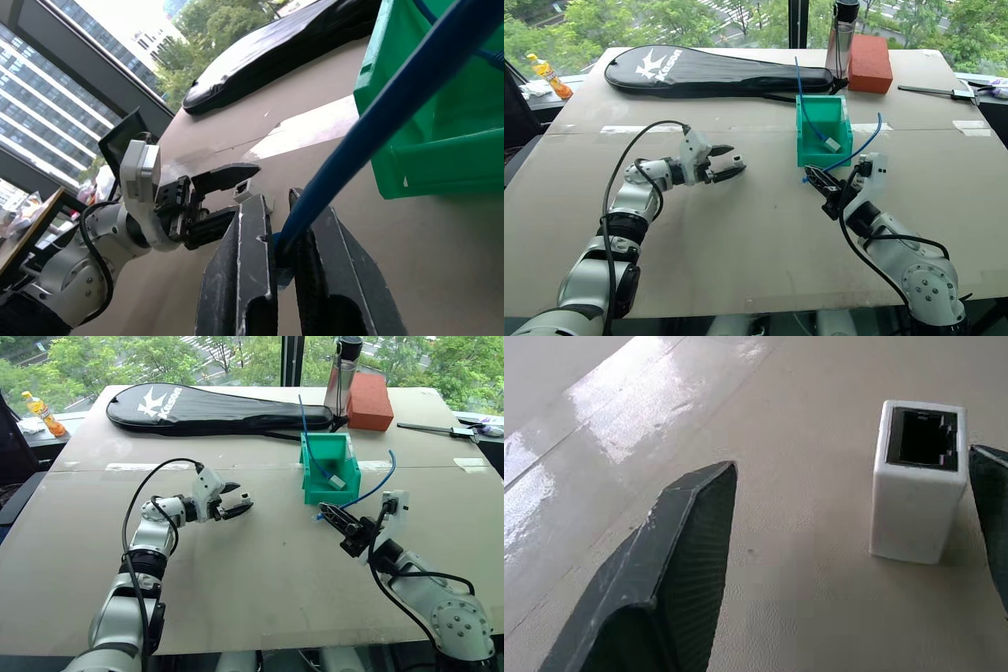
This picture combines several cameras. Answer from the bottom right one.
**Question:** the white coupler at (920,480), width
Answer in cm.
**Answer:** Just about 1.7 centimetres.

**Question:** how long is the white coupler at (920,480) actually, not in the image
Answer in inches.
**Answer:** That's around 1.5 inches.

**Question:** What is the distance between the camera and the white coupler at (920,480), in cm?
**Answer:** It's about 7.9 centimetres away.

